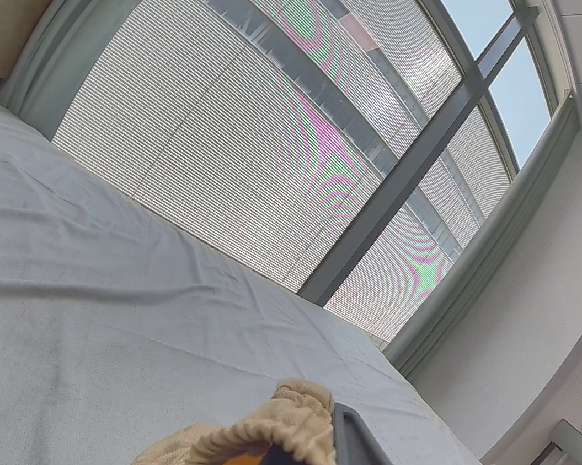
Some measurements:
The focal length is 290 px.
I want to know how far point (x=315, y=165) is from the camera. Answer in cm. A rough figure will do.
Around 133 cm.

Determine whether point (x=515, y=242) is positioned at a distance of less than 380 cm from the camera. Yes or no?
Yes

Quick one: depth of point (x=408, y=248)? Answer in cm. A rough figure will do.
It's roughly 160 cm from the lens.

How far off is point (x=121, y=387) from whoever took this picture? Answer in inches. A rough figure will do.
About 12 in from the camera.

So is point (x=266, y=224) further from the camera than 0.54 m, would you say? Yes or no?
Yes

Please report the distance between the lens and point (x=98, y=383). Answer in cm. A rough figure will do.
Estimated at 28 cm.

